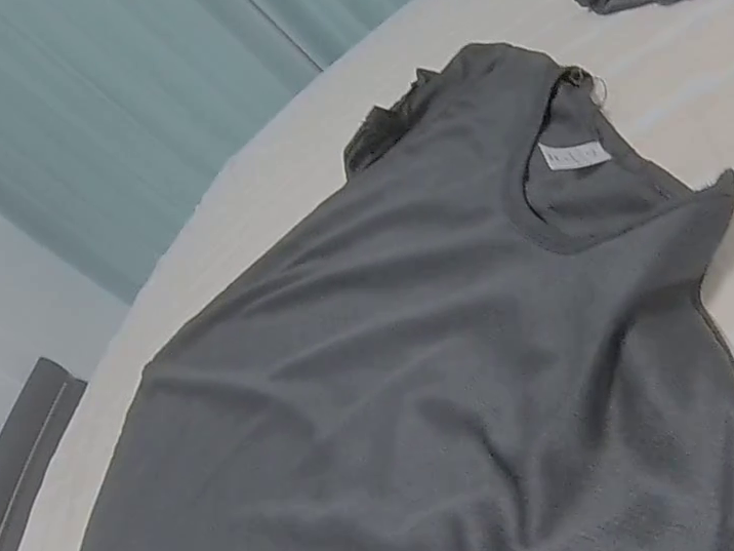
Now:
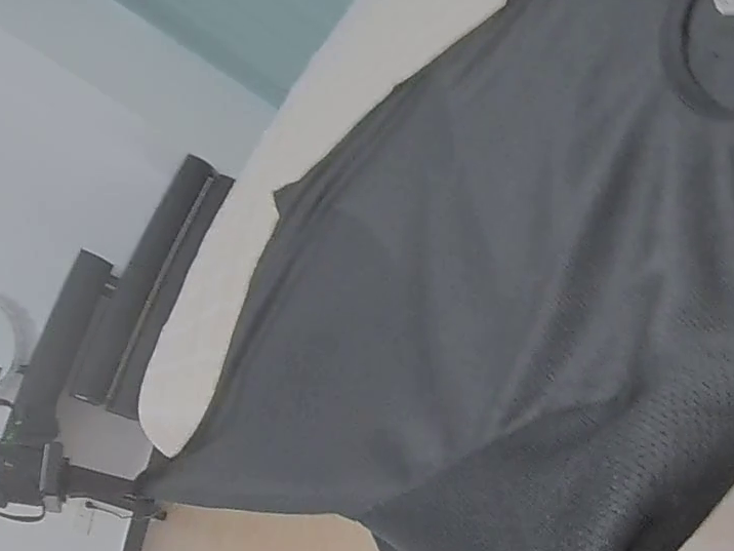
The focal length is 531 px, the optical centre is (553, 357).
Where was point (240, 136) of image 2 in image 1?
[93, 336]
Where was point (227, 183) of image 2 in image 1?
[81, 385]
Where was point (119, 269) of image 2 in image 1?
out of view
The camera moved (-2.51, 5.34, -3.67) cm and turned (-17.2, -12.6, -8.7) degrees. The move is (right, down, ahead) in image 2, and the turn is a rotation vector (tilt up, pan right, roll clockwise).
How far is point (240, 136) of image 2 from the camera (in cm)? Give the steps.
Same point in image 1: (93, 336)
Lens distortion: too large to triangulate
Estimated depth ≈ 219.7 cm
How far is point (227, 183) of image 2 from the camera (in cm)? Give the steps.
Same point in image 1: (81, 385)
Lens distortion: too large to triangulate
Estimated depth ≈ 212.7 cm
